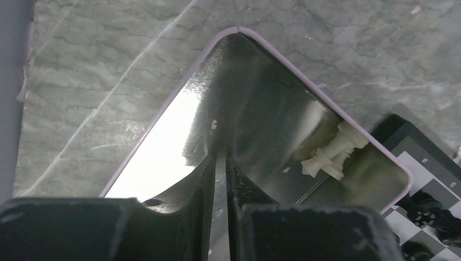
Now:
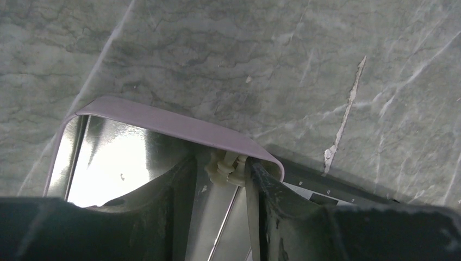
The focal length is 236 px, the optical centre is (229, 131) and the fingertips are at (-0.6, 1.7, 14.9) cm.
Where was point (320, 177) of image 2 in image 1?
[450, 162]
